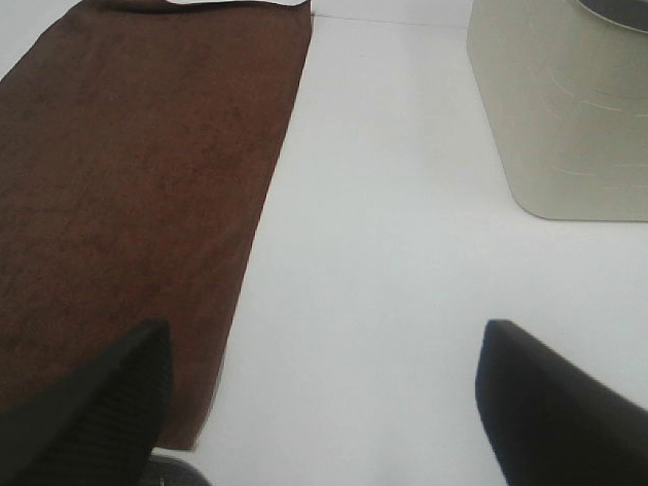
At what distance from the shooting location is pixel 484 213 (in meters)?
0.46

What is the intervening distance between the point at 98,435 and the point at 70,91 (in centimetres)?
55.5

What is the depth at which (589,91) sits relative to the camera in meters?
0.35

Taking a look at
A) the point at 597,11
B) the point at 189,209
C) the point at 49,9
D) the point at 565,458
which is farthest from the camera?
the point at 49,9

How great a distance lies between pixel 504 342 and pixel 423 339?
282 millimetres

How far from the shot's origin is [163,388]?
0.11 meters

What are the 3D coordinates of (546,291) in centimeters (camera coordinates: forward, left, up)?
(40.9, -17.5, -3.8)

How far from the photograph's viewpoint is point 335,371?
366mm

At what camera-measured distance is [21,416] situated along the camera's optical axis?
0.08m

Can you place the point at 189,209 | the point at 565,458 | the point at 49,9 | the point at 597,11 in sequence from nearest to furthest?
the point at 565,458
the point at 597,11
the point at 189,209
the point at 49,9

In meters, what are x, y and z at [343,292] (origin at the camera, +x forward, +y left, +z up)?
(0.404, -0.015, -0.039)

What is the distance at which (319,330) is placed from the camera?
385 millimetres

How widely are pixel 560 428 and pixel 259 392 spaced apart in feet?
0.95

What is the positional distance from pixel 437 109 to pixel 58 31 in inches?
17.96

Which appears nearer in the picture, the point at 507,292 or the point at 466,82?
the point at 507,292

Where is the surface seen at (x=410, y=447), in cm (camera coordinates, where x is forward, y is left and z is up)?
(33.6, -5.5, -13.0)

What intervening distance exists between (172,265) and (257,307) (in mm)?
79

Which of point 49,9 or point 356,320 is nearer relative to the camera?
point 356,320

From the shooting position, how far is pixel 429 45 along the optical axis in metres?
0.63

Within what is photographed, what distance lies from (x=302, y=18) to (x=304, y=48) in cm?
6.4

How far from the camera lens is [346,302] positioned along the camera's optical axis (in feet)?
1.31

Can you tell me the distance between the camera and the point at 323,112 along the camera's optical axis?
543 mm

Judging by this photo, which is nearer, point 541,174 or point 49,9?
point 541,174
